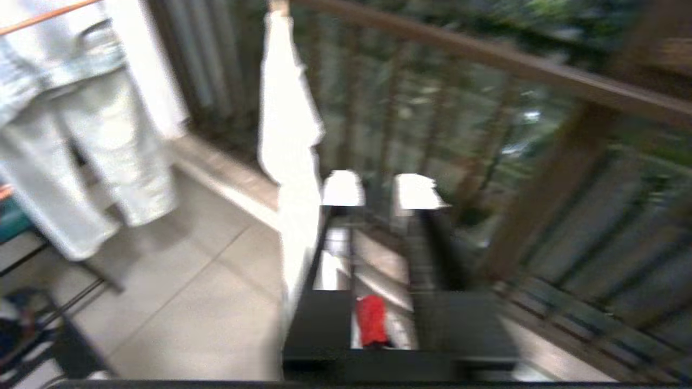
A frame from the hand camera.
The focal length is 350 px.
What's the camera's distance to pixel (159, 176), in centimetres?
119.1 centimetres
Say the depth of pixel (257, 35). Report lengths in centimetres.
104.9 centimetres
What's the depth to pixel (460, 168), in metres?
0.933 metres
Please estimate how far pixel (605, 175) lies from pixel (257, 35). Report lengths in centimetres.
97.3 centimetres
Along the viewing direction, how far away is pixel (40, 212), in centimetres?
93.8 centimetres
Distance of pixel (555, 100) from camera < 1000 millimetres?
yes
